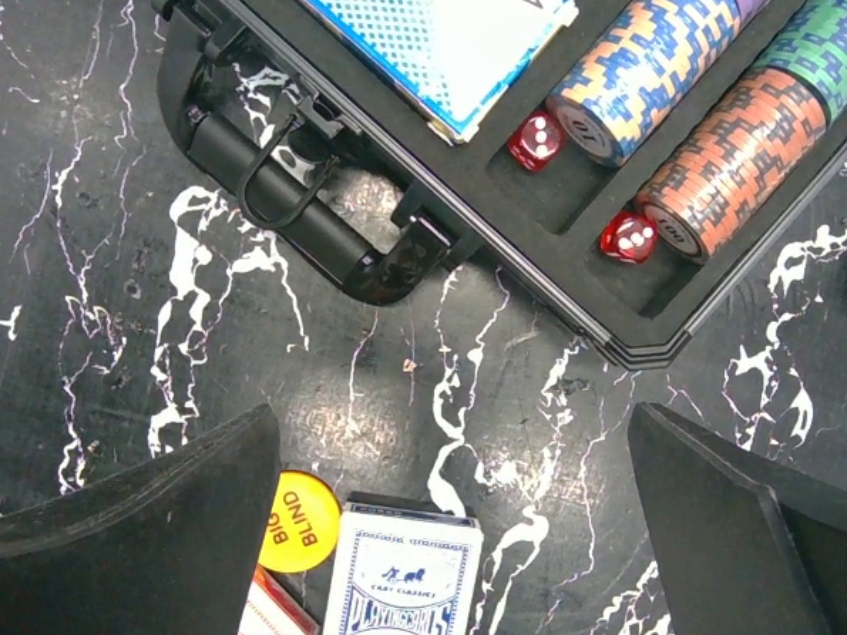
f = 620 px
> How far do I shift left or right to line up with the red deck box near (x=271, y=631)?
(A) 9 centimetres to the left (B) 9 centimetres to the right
A
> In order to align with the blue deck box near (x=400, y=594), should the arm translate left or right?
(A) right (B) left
B
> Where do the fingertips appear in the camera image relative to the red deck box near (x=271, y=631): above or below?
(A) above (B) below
A
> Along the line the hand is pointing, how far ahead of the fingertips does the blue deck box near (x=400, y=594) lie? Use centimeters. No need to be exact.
1 centimetre
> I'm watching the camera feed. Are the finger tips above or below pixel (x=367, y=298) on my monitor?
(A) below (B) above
A
